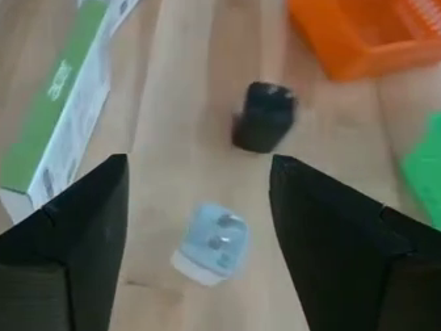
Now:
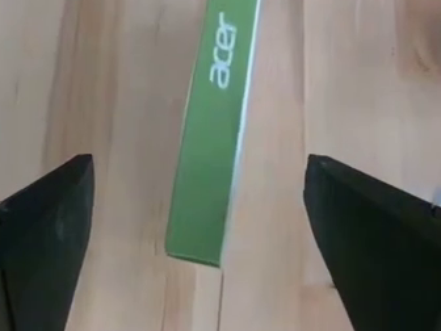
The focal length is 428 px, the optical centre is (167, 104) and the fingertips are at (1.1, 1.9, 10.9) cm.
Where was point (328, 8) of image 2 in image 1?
[160, 94]
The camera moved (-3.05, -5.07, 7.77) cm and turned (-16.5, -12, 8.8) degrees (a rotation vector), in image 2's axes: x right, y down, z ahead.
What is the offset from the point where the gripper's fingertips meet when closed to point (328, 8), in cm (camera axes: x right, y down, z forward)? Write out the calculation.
In image 1: (160, 94)
Lens distortion: small
Without the rotation = (160, 94) rotated by (16.5, 12, -8.8) degrees = (241, -41)
Disparity in x = 241 - 328 = -87 px
Pixels from centre = 241 - 167 = 74 px
Depth = (focal length * move right - pixels from centre * move ahead) / disparity = (428 * (-3.05) - 74 * 7.77) / (-87) = (-1305.4 - 574.98) / (-87) = -1880.38 / (-87) = 21.6 cm
Right of the camera = (x - centre x) * depth / focal length = (328 - 167) * 21.6 / 428 = 8.1 cm
Down from the camera = (y - centre y) * depth / focal length = (8 - 104) * 21.6 / 428 = -4.8 cm
From the fingertips = (right, down, depth) - fingertips = (8.1, -4.8, 21.6) - (1.1, 1.9, 10.9) = (7.0, -6.7, 10.7) cm
Is that point where the fingertips would close? no
